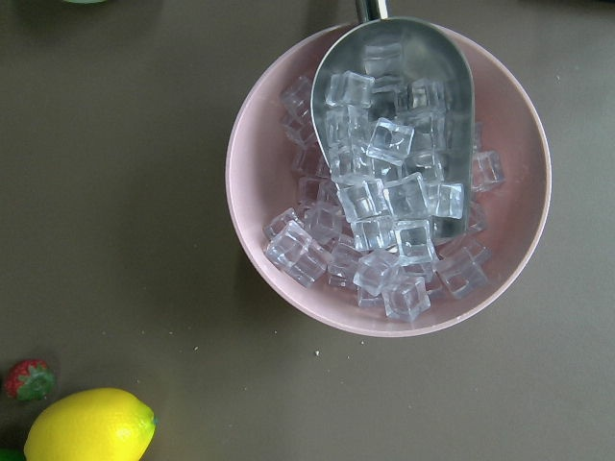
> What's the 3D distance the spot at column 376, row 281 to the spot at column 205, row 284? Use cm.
approximately 15cm
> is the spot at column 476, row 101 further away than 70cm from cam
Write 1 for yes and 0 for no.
0
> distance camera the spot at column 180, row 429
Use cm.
approximately 36cm
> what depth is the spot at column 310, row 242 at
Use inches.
approximately 12in
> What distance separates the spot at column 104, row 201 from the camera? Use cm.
approximately 38cm
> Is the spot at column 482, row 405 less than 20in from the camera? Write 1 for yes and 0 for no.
1
